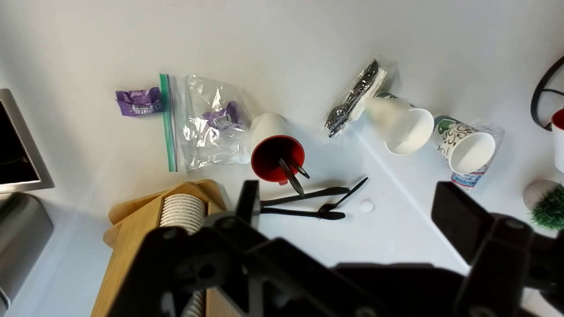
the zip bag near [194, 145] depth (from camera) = 23.3 inches
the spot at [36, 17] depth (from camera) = 17.9 inches
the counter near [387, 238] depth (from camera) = 33.0 inches
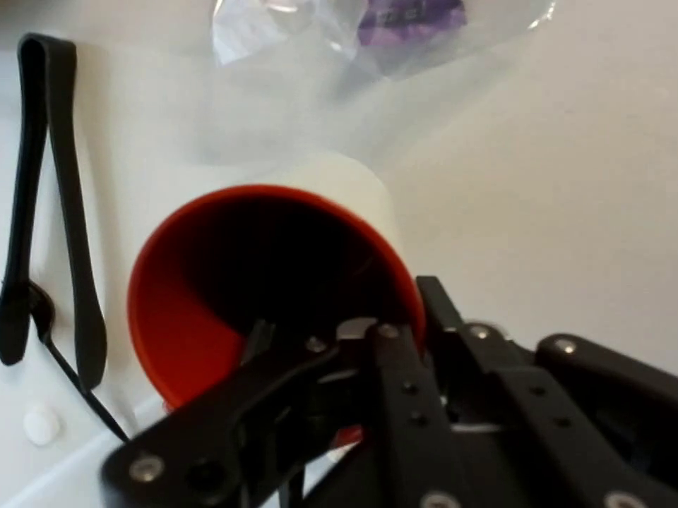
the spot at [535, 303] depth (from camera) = 10.1 inches
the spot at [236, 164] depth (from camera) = 11.5 inches
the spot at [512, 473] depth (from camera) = 3.4 inches
